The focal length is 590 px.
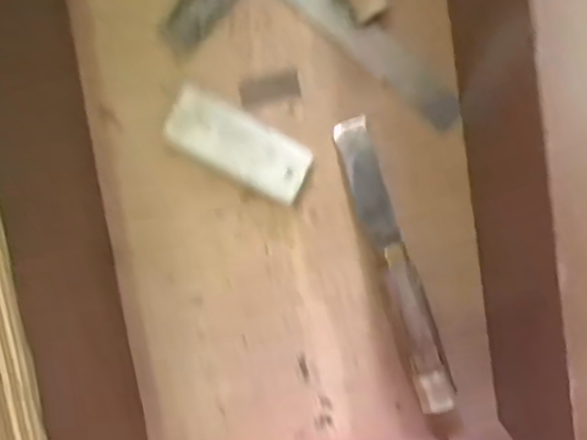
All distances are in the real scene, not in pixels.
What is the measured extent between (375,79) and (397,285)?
145 mm

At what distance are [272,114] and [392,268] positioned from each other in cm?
13.6

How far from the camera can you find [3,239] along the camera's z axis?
0.275 metres

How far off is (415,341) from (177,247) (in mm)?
180

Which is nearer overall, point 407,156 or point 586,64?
point 586,64

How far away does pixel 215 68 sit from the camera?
0.411 m

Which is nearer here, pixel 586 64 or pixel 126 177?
pixel 586 64

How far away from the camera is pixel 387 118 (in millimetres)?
425

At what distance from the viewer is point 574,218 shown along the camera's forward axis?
27.8cm

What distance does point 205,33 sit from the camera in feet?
1.346

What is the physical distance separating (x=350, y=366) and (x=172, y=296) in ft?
0.465

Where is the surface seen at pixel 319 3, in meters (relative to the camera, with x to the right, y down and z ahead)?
(0.018, -0.149, 0.410)

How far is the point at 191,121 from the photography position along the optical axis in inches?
15.85

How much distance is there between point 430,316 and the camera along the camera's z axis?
16.25 inches

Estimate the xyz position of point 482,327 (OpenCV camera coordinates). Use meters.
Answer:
(0.140, 0.079, 0.440)

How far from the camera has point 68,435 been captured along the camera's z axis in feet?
1.059

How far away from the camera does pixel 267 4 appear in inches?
16.33

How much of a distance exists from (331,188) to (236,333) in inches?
5.08

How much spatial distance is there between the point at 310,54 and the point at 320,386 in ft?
0.797

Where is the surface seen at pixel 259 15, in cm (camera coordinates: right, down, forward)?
(-2.4, -14.3, 41.5)
